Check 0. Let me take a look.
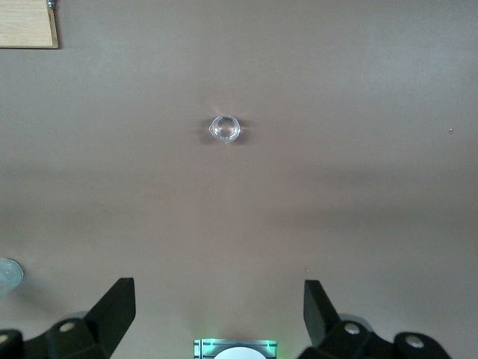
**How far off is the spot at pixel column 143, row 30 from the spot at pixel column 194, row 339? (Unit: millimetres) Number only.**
662

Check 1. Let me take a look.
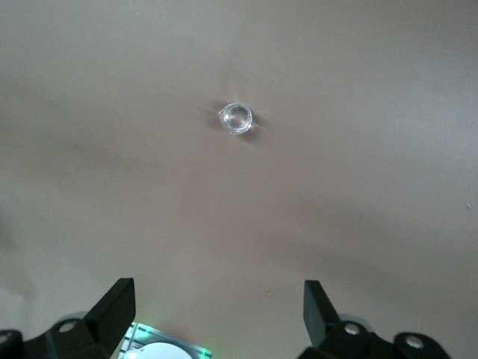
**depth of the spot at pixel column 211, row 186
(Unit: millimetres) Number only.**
536

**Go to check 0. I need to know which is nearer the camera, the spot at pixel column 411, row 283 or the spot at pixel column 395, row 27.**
spot at pixel column 395, row 27

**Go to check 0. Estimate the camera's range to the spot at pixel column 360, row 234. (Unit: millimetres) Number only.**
605

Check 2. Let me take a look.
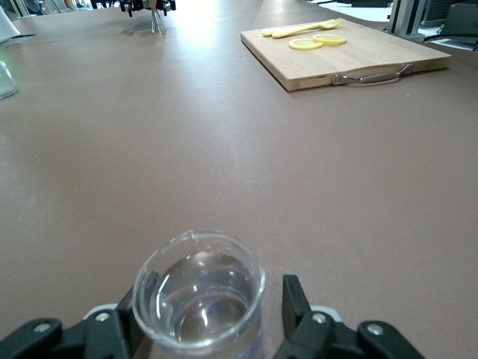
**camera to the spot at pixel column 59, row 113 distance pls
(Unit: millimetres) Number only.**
397

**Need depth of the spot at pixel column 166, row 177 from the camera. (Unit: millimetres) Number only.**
257

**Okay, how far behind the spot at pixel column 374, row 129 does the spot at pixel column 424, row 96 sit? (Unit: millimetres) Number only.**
53

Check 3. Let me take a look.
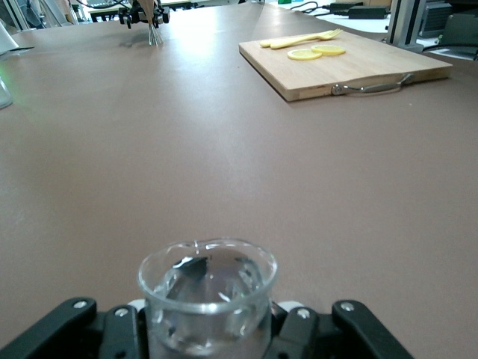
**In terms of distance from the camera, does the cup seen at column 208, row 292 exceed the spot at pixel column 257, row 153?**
No

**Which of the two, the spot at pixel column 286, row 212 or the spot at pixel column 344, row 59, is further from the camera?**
spot at pixel column 344, row 59

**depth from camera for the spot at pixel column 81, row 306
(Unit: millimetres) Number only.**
102

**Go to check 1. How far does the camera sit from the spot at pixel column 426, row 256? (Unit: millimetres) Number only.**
531

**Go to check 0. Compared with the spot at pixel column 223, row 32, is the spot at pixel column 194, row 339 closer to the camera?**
No

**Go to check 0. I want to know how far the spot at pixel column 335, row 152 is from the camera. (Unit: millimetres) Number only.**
559

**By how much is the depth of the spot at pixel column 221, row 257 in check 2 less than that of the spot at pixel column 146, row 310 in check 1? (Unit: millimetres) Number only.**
463

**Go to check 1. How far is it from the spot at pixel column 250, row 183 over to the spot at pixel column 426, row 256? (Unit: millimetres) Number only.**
353

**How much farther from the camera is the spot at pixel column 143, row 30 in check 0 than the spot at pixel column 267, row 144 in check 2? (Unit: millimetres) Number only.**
215

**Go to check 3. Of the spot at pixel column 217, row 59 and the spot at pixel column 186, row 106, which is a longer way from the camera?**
spot at pixel column 217, row 59

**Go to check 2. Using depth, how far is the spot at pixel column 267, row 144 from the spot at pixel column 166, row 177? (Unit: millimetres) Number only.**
103

